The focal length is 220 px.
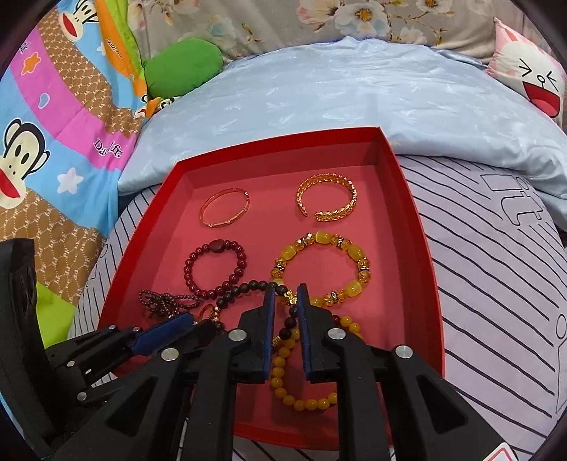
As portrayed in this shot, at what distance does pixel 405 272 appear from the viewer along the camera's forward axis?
5.39 inches

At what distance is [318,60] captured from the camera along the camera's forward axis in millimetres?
484

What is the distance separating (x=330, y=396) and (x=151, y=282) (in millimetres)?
197

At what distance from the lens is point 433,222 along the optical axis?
0.524 ft

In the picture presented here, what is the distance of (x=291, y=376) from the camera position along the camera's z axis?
12.3cm

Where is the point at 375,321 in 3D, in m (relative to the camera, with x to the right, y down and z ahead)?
(0.061, 0.056, 0.131)

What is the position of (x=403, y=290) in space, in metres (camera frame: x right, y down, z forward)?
(0.083, 0.036, 0.135)

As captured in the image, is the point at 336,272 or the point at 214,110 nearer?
the point at 336,272

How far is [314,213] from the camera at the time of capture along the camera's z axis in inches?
7.82

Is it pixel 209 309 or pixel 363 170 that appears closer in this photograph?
pixel 209 309

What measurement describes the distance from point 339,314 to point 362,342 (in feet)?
0.234

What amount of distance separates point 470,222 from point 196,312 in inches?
10.20

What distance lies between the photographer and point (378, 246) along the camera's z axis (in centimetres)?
16.3

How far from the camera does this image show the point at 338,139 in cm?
20.0

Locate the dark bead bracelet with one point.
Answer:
(255, 284)

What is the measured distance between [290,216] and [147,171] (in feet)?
0.845

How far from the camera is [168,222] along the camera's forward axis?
0.751ft

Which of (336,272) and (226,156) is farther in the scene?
(226,156)
